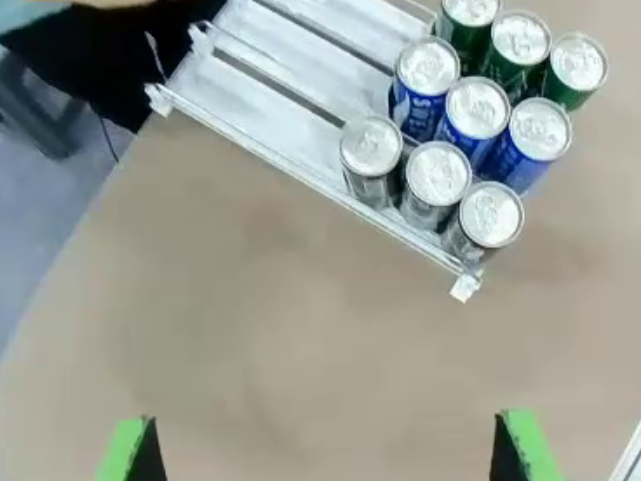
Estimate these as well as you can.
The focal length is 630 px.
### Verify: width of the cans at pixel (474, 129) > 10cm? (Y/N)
N

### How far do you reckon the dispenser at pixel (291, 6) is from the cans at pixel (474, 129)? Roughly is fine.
29cm

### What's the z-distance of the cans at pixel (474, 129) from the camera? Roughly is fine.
48cm

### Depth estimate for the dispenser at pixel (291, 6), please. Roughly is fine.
65cm

